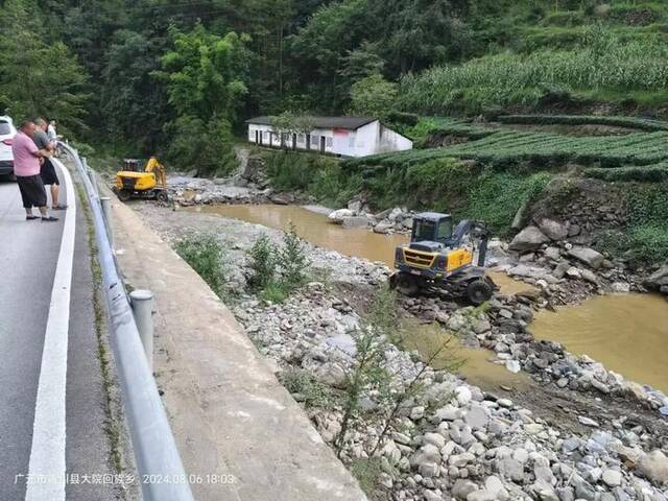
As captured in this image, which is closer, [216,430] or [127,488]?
[127,488]

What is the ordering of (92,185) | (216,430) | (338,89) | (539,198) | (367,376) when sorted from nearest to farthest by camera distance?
(216,430) → (367,376) → (92,185) → (539,198) → (338,89)

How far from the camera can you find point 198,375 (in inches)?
165

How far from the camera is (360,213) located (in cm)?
2673

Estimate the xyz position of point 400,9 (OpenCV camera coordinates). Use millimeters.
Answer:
(5784, -20994, 45625)

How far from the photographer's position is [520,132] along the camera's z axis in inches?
1136

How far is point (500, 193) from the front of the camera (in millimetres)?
22047

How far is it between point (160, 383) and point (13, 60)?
36.4 m

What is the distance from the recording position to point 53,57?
34844 millimetres

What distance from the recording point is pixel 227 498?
2.87 m

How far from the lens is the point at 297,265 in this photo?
39.3 ft

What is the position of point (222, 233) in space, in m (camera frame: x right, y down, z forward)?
(-4.31, -0.67, 20.27)

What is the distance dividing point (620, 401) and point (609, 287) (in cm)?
807

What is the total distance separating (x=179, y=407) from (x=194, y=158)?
42414mm

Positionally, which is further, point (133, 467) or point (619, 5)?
point (619, 5)

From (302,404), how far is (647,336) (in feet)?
34.6

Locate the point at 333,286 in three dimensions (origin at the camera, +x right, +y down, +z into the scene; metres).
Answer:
(-0.01, 0.89, 12.91)

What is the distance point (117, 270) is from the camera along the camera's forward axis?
366 centimetres

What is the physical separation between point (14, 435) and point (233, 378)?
1.60 m

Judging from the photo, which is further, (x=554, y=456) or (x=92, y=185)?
(x=92, y=185)

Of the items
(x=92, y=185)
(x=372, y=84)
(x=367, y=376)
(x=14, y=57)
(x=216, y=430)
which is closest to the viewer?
(x=216, y=430)

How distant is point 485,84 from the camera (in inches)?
1469

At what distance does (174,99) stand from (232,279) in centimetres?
3826
